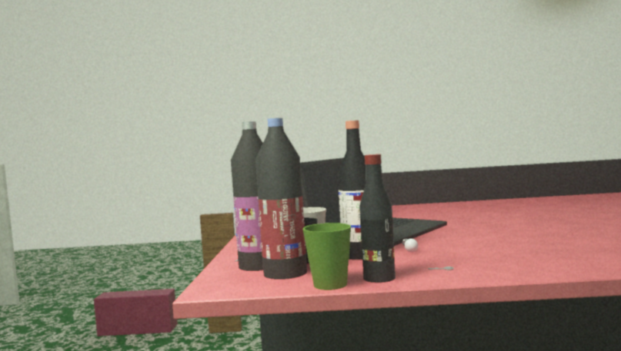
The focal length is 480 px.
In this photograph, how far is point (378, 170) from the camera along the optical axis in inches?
34.37

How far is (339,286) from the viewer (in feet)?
2.791

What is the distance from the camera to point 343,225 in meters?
0.894

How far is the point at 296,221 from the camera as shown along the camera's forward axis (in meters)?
0.936

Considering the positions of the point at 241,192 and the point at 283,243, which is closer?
the point at 283,243

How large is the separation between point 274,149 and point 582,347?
159.9 cm

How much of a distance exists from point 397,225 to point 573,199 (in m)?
0.772

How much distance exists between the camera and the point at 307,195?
1.278 m

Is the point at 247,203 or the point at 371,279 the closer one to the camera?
the point at 371,279

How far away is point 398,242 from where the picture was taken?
3.815 feet

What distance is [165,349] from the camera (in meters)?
2.618

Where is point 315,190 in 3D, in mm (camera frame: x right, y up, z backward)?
(15, -40, -1307)

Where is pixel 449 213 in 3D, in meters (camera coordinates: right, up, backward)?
(0.449, -0.124, -1.554)

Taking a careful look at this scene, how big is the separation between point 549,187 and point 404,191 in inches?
21.14

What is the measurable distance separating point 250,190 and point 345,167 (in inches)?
8.31

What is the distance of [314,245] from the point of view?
840 millimetres

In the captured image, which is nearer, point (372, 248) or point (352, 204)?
point (372, 248)

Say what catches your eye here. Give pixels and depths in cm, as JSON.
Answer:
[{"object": "cup", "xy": [328, 254], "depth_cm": 83.5}, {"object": "bottle", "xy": [280, 205], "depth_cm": 92.1}]
